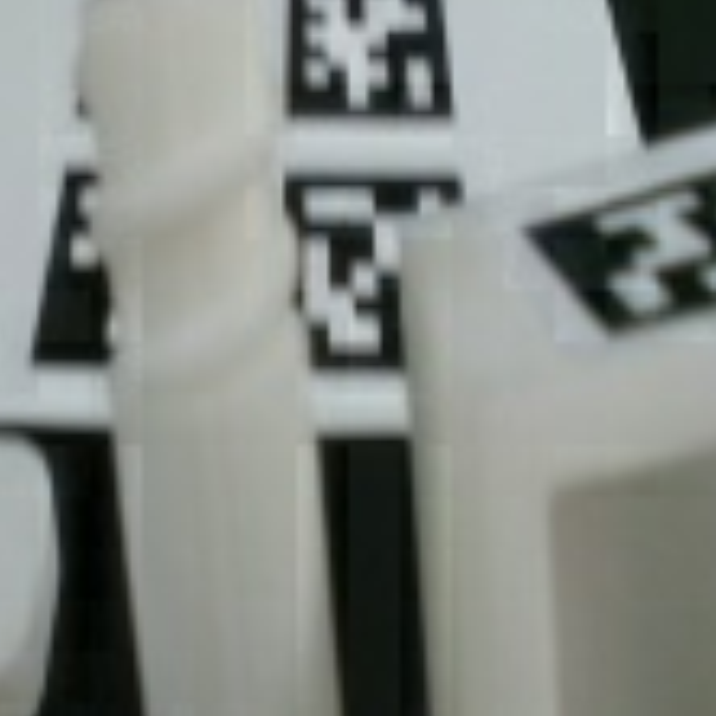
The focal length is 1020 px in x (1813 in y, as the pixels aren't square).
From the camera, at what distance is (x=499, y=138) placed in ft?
0.958

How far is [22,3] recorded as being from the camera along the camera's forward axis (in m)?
0.319

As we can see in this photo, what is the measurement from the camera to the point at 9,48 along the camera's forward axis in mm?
308

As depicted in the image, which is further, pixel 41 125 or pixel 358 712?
pixel 41 125

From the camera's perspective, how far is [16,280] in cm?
25.7

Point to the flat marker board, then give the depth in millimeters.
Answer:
(41, 125), 289 millimeters

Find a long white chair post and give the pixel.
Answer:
[222,512]

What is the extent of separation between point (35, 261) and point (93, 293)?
1.8cm

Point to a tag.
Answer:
(686, 267)

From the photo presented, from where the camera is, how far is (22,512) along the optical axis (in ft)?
0.628

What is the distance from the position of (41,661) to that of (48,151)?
118 mm

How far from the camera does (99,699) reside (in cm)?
20.0

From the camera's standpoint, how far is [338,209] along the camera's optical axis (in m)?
0.275

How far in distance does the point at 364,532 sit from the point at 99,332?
0.075 metres

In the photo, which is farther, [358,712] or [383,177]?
[383,177]

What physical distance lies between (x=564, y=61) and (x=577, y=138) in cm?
2.4

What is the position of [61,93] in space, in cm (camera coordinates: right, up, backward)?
(-8.8, 4.4, -29.7)

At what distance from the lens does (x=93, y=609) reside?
210mm

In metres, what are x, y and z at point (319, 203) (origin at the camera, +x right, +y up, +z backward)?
(-0.010, 0.024, -0.276)
